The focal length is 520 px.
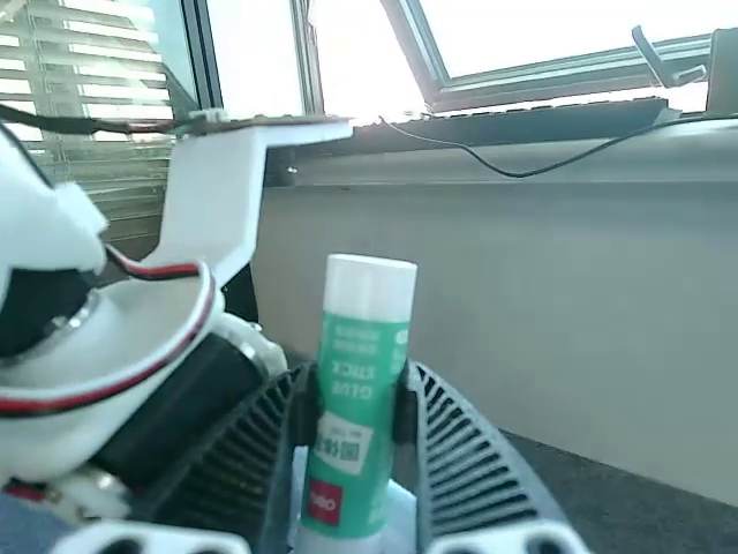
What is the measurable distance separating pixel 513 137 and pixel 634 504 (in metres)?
0.30

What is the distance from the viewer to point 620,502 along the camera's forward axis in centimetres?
41.0

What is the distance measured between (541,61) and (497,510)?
819 mm

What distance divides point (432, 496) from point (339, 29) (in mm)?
837

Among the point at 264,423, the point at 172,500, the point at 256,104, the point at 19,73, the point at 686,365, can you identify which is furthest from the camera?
the point at 256,104

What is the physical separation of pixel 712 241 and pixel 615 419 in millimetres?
172

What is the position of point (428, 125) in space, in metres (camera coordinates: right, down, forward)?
(0.040, -0.135, 0.461)

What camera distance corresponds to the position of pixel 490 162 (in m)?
0.44

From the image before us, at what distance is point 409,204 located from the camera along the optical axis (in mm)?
543

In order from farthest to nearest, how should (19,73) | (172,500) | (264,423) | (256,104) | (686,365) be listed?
1. (256,104)
2. (19,73)
3. (686,365)
4. (264,423)
5. (172,500)

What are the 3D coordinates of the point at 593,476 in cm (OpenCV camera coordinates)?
(17.8, 16.8, 44.4)

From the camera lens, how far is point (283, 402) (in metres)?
0.11

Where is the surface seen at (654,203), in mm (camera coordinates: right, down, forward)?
(202, -55, 390)

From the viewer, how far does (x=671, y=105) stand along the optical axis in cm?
36.9

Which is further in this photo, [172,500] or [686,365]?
[686,365]

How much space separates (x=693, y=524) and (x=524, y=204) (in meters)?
0.28

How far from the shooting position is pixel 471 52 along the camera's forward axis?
2.803ft

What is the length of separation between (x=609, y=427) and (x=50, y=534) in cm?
47.3

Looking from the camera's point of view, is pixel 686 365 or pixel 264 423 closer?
pixel 264 423

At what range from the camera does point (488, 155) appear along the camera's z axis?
0.44 meters

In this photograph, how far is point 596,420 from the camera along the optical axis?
0.46m

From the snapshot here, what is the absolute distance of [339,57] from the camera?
816 millimetres

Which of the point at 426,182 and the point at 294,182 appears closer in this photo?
the point at 426,182
